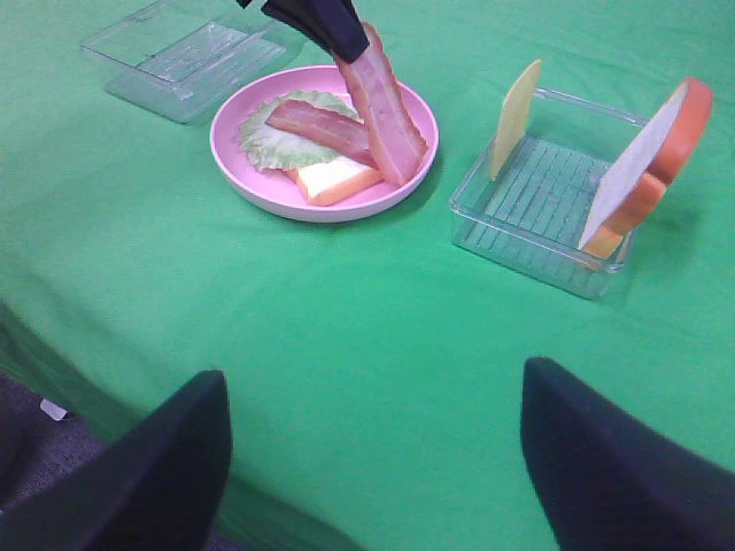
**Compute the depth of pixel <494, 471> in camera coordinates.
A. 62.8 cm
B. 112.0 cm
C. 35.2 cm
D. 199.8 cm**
C.

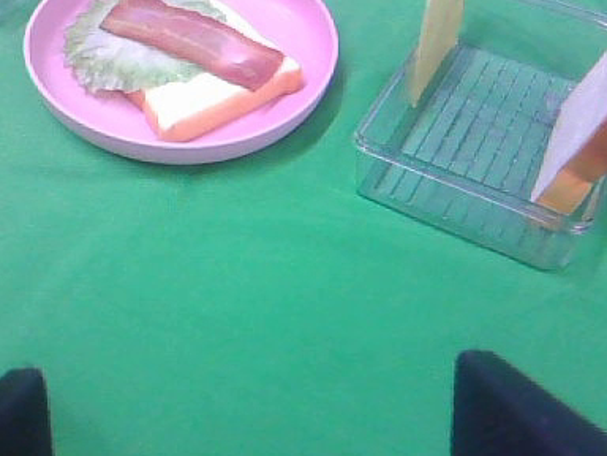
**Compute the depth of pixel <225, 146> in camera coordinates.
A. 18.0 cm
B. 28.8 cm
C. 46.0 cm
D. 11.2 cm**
C.

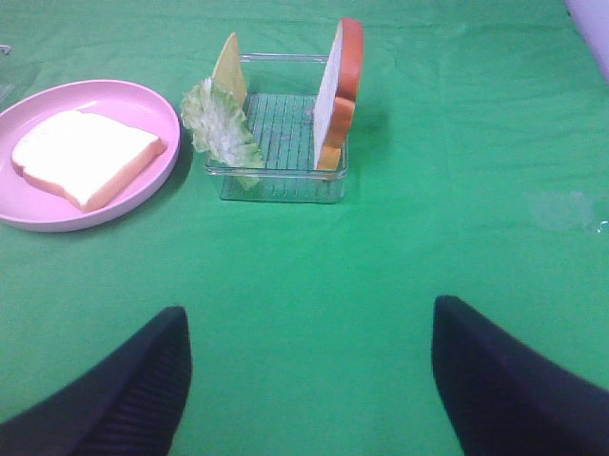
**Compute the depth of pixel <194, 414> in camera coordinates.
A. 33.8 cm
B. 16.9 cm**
A.

